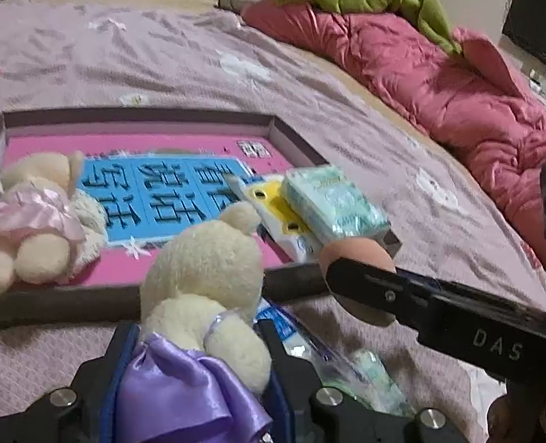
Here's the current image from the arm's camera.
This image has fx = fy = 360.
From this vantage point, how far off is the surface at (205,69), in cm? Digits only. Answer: 52.7
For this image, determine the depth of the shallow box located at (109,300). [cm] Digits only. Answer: 15.7
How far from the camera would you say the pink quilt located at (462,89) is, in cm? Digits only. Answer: 77.3
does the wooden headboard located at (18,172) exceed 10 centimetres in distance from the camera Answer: no wooden headboard in view
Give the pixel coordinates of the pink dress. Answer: (28,227)
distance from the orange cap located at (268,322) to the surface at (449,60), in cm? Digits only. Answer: orange cap not found
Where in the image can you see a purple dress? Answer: (192,402)
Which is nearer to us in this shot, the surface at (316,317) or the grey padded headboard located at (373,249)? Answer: no grey padded headboard in this image
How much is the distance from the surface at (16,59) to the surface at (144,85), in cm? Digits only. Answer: 21.6
